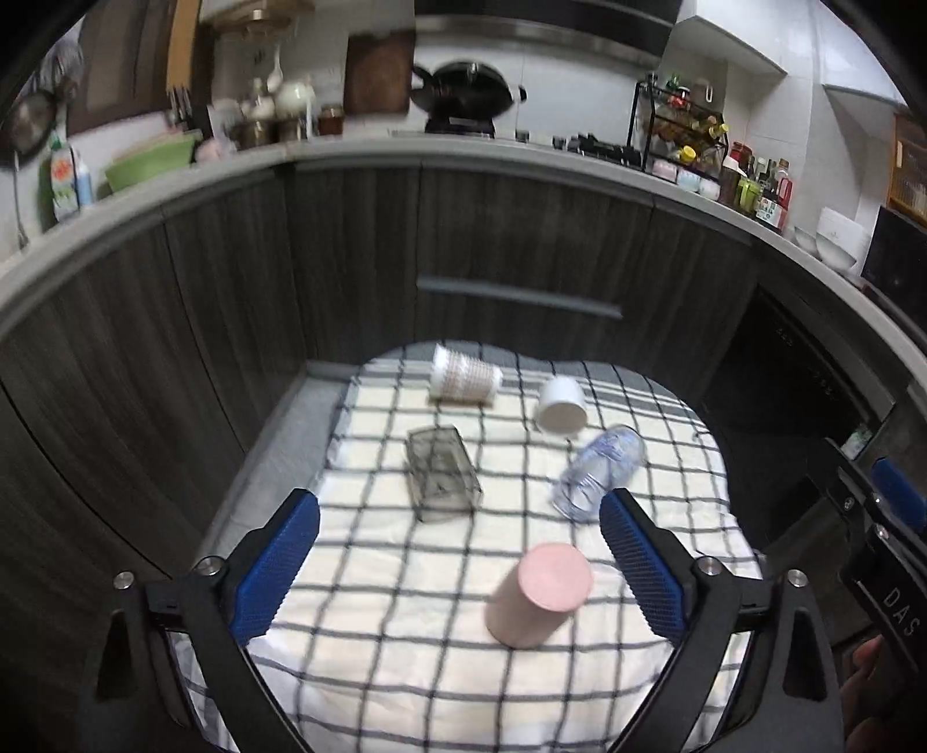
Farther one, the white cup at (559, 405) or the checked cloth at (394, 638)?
white cup
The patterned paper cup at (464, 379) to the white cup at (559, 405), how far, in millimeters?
130
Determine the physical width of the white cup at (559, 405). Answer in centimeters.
6.4
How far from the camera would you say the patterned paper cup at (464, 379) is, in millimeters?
475
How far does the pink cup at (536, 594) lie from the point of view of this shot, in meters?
0.214
